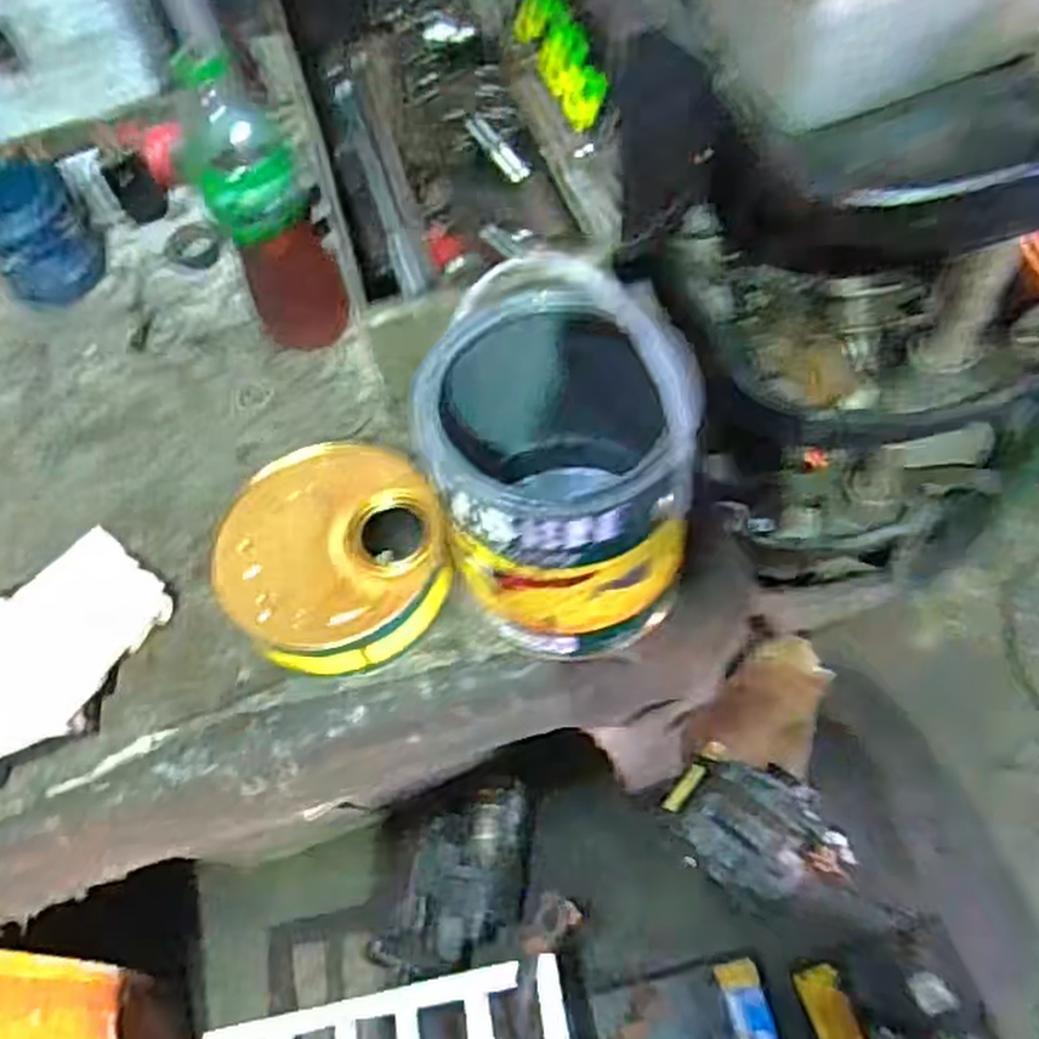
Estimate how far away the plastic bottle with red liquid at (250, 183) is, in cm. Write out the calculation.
Opposite edges: (182, 51), (331, 345)
Actual size ~ 26.5 cm
Apparent size = sqrt((331 - 182)**2 + (345 - 51)**2) = 330 px
Focal length ~ 890 px
Distance = focal length * actual size / apparent size = 890 * 26.5 / 330 = 71.5 cm
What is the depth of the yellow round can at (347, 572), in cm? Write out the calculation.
Opposite edges: (211, 562), (454, 562)
Actual size ~ 17.9 cm
Apparent size = 454 - 211 = 243 px
Distance = focal length * actual size / apparent size = 890 * 17.9 / 243 = 65.6 cm
